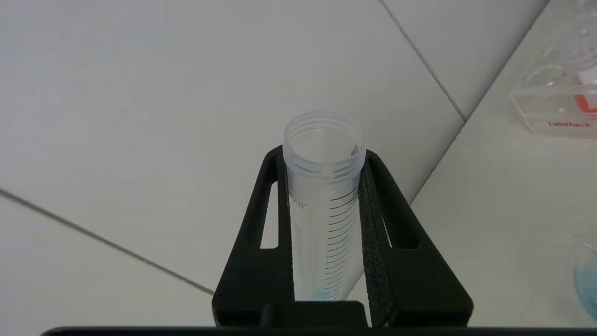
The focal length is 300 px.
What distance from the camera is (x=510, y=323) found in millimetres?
288

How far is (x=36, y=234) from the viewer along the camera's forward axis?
0.872ft

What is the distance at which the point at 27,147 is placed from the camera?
25.2cm

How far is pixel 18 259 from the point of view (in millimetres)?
264

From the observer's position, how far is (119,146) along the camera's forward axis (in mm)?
282

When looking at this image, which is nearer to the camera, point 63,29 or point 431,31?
point 63,29

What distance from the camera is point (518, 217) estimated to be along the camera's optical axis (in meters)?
0.339

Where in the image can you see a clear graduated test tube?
[322,210]

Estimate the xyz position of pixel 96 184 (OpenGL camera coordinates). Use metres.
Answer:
(-0.186, -0.017, -0.279)

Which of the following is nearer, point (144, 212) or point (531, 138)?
point (144, 212)

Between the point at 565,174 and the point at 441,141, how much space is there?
0.168 m

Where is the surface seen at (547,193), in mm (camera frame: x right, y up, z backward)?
(280, -31, -331)

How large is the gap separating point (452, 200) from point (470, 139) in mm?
106

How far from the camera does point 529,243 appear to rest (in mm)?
316

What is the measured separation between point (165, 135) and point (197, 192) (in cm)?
6.8

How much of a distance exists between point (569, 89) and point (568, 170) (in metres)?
0.094

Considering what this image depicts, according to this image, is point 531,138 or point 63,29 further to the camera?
point 531,138

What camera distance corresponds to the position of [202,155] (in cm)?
31.8
